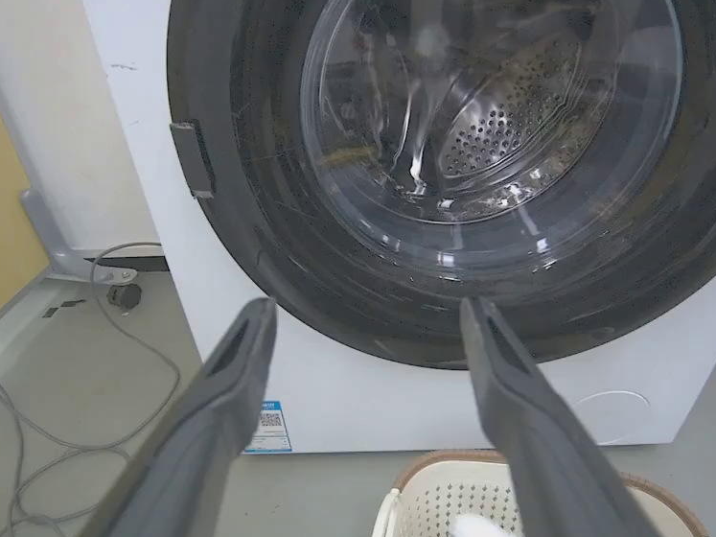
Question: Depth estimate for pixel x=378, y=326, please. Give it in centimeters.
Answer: 45.8 cm

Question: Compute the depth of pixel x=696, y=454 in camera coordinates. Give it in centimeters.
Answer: 61.5 cm

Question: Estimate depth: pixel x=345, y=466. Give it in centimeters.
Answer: 64.4 cm

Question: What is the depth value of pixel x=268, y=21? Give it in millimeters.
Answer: 338 mm

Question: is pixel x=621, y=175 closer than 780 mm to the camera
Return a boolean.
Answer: true

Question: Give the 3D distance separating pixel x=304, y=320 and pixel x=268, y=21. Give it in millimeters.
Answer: 260 mm

